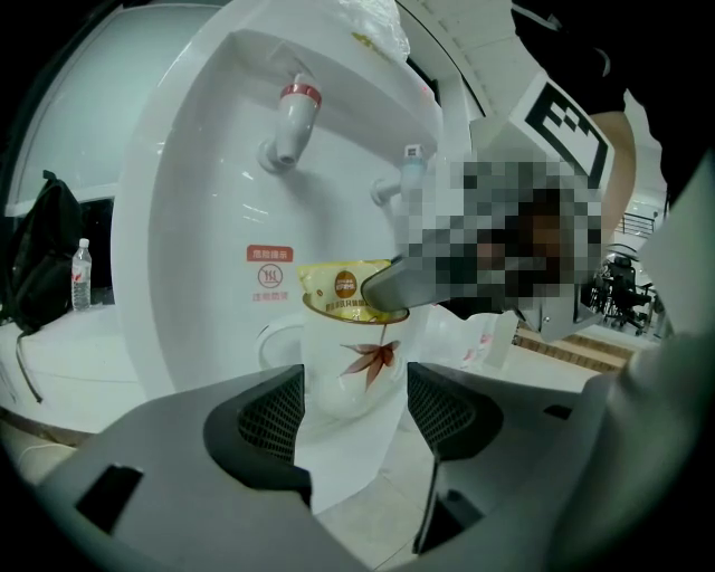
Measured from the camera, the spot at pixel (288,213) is 26.6 centimeters away.
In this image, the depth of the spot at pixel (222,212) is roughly 21.2 centimeters.
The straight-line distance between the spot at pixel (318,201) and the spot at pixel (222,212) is 16.6 centimeters.
